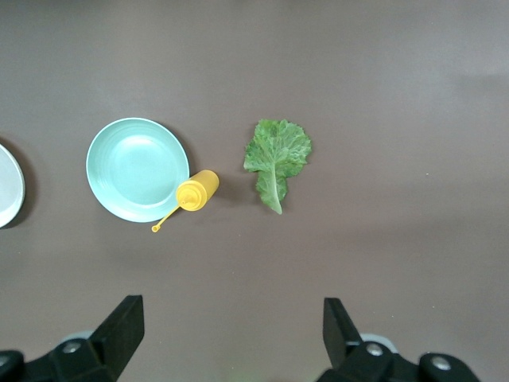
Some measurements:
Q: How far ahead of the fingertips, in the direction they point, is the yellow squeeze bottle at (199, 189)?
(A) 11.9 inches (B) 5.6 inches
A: A
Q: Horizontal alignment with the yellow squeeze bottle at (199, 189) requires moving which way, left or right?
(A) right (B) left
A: B
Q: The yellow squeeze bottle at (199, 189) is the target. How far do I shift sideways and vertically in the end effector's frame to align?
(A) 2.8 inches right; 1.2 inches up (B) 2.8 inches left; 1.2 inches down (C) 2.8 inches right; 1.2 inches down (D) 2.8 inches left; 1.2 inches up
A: D
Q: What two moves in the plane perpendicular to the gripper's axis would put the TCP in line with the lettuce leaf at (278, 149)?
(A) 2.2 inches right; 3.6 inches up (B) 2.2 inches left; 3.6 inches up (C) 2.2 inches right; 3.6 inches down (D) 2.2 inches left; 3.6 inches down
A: A
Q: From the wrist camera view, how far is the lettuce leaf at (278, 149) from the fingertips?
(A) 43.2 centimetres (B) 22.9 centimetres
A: A
